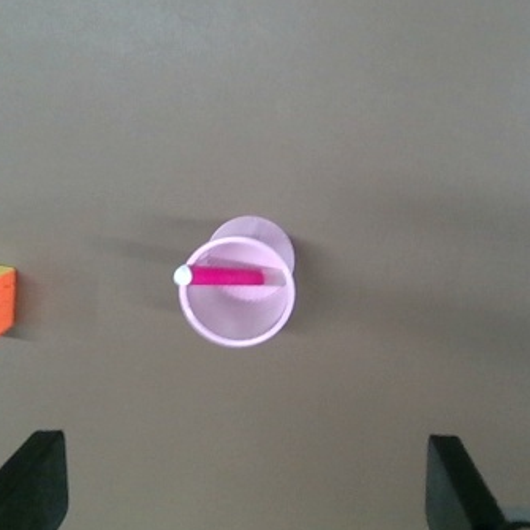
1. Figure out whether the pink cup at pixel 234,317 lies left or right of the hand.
left
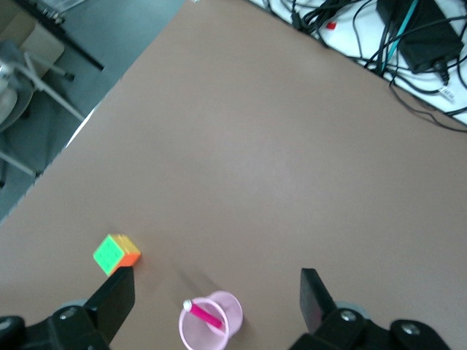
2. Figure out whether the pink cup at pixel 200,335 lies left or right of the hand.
left
